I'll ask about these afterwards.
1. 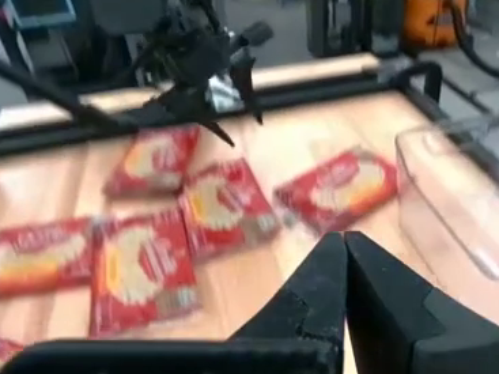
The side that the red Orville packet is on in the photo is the left.
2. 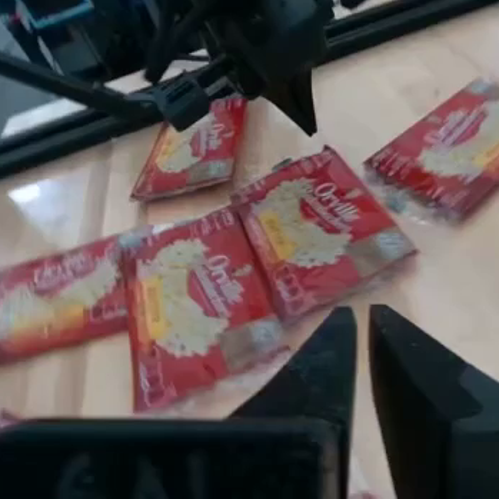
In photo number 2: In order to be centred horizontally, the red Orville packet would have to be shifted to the left.
